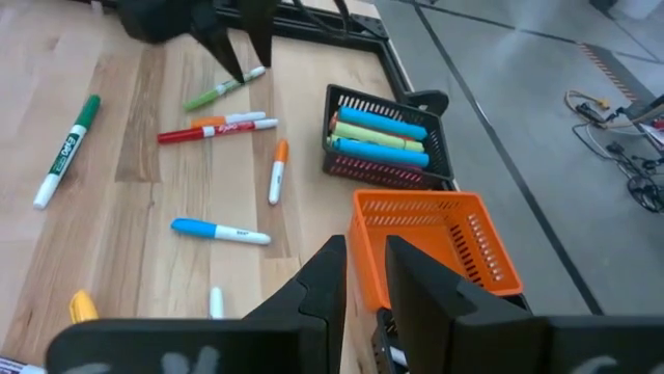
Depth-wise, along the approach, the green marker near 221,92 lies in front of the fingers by 33.5 cm.
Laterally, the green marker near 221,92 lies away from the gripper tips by 15.0 cm to the left.
